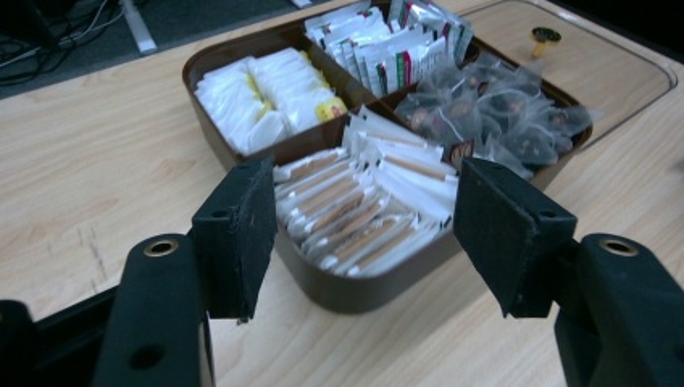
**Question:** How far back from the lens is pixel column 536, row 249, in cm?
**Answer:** From the lens, pixel column 536, row 249 is about 7.5 cm away.

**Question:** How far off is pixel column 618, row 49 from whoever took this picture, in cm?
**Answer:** Pixel column 618, row 49 has a depth from the camera of 43.8 cm.

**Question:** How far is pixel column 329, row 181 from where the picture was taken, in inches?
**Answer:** From the lens, pixel column 329, row 181 is about 9.1 in away.

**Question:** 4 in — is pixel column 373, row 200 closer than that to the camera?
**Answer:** Nope

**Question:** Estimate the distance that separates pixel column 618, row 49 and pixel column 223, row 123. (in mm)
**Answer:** Straight-line distance, pixel column 618, row 49 to pixel column 223, row 123: 490 mm.

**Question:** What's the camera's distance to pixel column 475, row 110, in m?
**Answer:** Pixel column 475, row 110 appears at a camera distance of 0.248 m.

